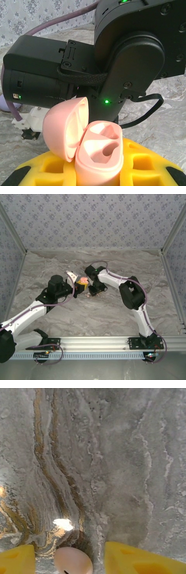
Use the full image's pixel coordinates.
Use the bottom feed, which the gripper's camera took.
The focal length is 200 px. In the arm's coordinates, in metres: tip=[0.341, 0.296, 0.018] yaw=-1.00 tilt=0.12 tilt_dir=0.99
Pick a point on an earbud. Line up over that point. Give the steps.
Earbud: at (71, 563)
Where the gripper would land: (69, 552)
Error right in the picture ≈ 0.001 m
Error up in the picture ≈ -0.002 m
Picture right, in the arm's axes = (cos(yaw), sin(yaw)) = (cos(-1.00), sin(-1.00)) = (0.540, -0.841)
Picture up, in the arm's axes = (-sin(yaw), cos(yaw)) = (0.841, 0.540)
Move = error right · picture right + error up · picture up = 0.001 · (0.540, -0.841) + (-0.002) · (0.841, 0.540) = (-0.001, -0.002) m
Goal = tip + move = (0.341, 0.296) + (-0.001, -0.002) = (0.340, 0.294) m
Distance to move = √((-0.001)² + (-0.002)²) = 0.002 m
Lined up before moving (within 0.02 m)? 0.002 < 0.02, so yes
